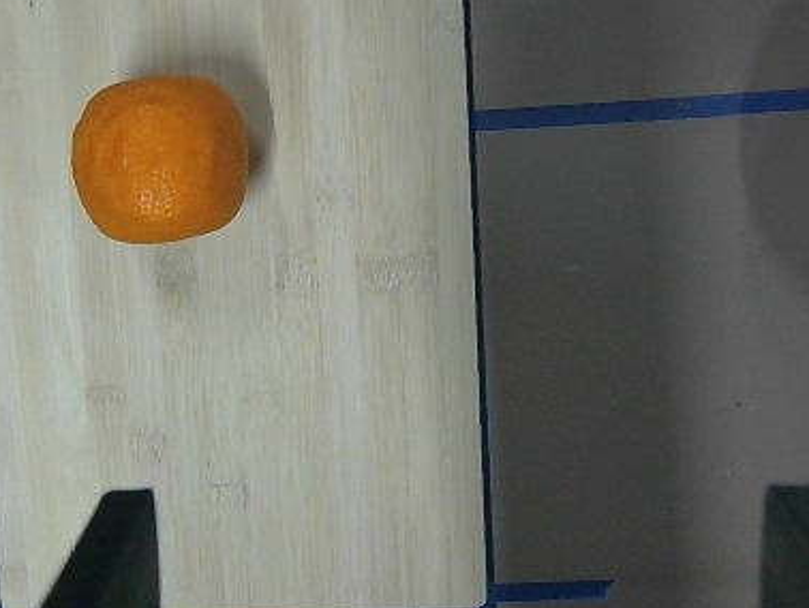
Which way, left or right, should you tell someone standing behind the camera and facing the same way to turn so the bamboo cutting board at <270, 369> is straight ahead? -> Left.
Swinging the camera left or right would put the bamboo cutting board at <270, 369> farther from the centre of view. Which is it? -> Right.
